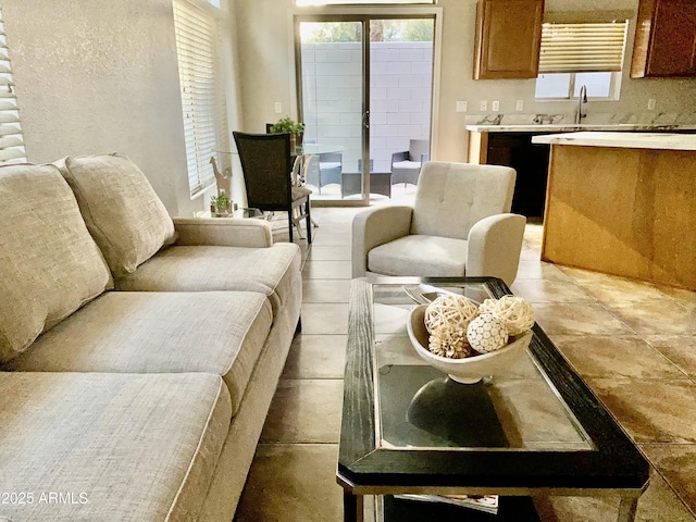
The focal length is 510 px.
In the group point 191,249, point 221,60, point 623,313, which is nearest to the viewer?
point 191,249

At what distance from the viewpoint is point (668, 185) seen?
320 centimetres

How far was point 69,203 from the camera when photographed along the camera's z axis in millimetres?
1696

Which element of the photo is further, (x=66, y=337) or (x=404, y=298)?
(x=404, y=298)

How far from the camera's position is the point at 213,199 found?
3760mm

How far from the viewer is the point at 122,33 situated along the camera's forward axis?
8.99ft

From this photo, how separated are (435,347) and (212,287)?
3.25 ft

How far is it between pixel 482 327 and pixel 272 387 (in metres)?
0.89

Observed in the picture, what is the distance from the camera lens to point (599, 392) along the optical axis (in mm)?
2086

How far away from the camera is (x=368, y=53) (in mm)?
5645

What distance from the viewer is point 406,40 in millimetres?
7469

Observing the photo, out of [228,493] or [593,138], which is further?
[593,138]

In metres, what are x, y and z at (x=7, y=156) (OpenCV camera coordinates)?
(-1.24, -0.38, 1.87)

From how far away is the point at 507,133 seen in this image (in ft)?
16.9

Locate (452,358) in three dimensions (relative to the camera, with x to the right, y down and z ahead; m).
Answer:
(0.26, 0.24, 1.29)

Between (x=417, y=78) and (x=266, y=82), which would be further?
(x=417, y=78)

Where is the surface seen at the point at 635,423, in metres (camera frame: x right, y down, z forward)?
(1.05, 0.59, 1.88)

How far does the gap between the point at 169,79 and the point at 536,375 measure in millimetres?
3032

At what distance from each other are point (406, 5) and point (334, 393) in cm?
479

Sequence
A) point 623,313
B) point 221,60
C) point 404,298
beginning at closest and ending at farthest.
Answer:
1. point 404,298
2. point 623,313
3. point 221,60

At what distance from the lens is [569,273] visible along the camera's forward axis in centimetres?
362

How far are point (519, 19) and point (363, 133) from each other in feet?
6.43

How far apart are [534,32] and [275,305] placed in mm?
4576
